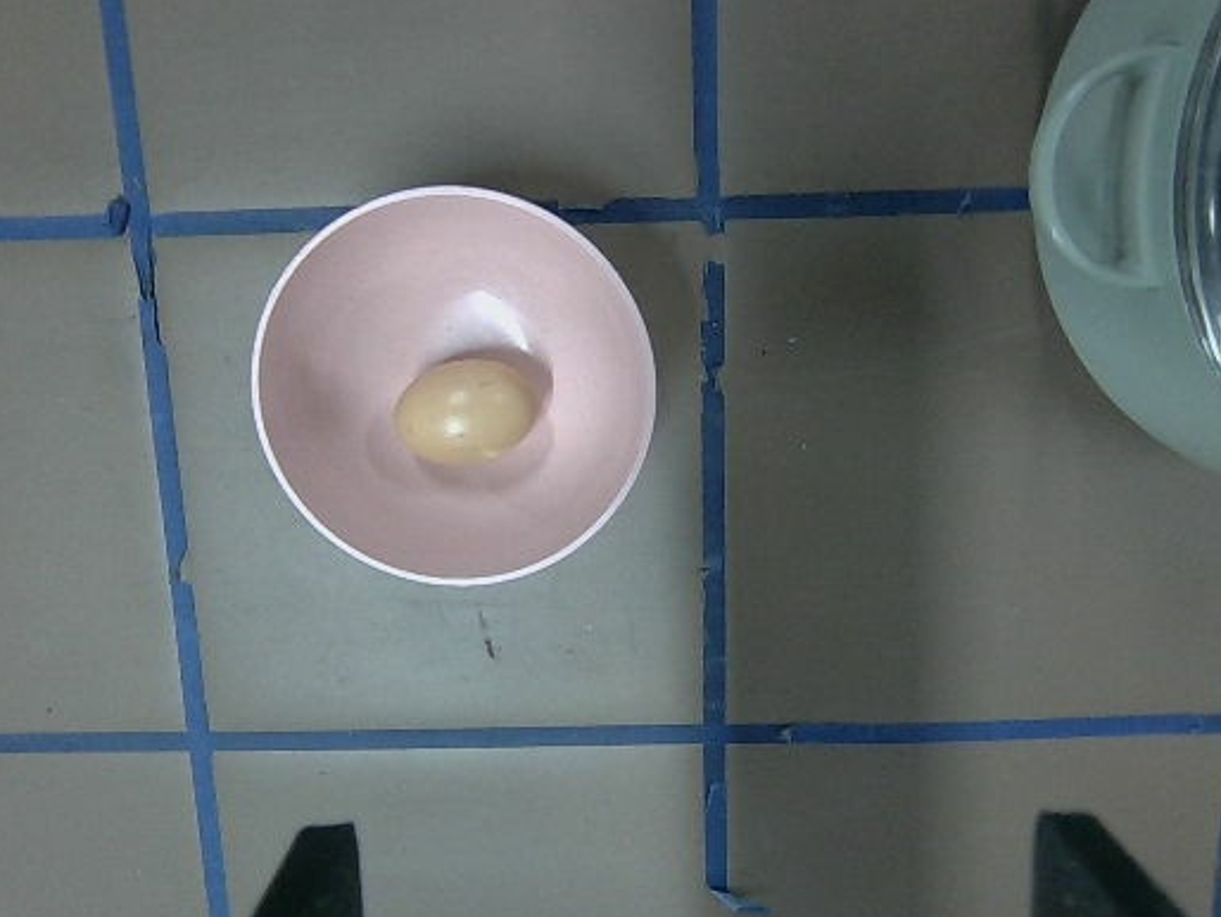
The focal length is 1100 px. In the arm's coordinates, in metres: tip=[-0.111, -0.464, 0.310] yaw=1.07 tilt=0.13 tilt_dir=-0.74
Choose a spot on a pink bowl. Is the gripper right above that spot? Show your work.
Pink bowl: at (435, 274)
Spot straight below the gripper: (654, 417)
Offset right in the picture ≈ -0.090 m
Offset up in the picture ≈ 0.062 m
Picture right, in the arm's axes = (cos(yaw), sin(yaw)) = (cos(1.07), sin(1.07)) = (0.480, 0.877)
Picture up, in the arm's axes = (-sin(yaw), cos(yaw)) = (-0.877, 0.480)
Move = offset right × picture right + offset up × picture up = -0.090 × (0.480, 0.877) + 0.062 × (-0.877, 0.480) = (-0.098, -0.049) m
New position = tip + move = (-0.111, -0.464) + (-0.098, -0.049) = (-0.209, -0.513) m
Distance to move = √((-0.098)² + (-0.049)²) = 0.110 m
Lined up (within 0.02 m)? 0.110 ≥ 0.02, so no
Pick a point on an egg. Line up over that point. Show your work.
Egg: at (466, 409)
Spot straight below the gripper: (654, 417)
Offset right in the picture ≈ -0.075 m
Offset up in the picture ≈ 0.012 m
Picture right, in the arm's axes = (cos(yaw), sin(yaw)) = (cos(1.07), sin(1.07)) = (0.480, 0.877)
Picture up, in the arm's axes = (-sin(yaw), cos(yaw)) = (-0.877, 0.480)
Move = offset right × picture right + offset up × picture up = -0.075 × (0.480, 0.877) + 0.012 × (-0.877, 0.480) = (-0.047, -0.060) m
New position = tip + move = (-0.111, -0.464) + (-0.047, -0.060) = (-0.158, -0.524) m
Distance to move = √((-0.047)² + (-0.060)²) = 0.076 m
Lined up before the move (within 0.02 m)? 0.076 ≥ 0.02, so no
